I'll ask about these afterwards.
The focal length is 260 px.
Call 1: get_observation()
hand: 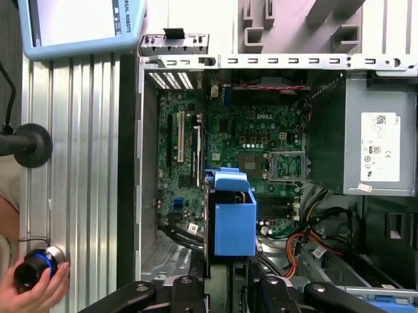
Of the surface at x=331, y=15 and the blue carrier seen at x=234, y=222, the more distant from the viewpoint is the surface at x=331, y=15.
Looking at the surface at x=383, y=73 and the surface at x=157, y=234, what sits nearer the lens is the surface at x=383, y=73.
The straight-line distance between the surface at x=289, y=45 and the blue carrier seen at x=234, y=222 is 16.2 inches.
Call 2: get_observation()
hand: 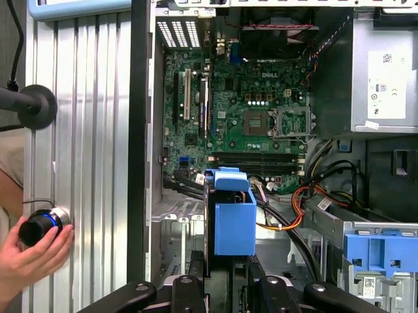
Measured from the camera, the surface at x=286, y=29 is 11.8 inches away.
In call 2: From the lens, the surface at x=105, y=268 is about 18.9 inches away.
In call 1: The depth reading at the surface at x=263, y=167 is 17.1 inches.
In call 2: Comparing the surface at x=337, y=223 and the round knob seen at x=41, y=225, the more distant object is the round knob seen at x=41, y=225.
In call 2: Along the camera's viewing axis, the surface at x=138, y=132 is 11.7 inches out.
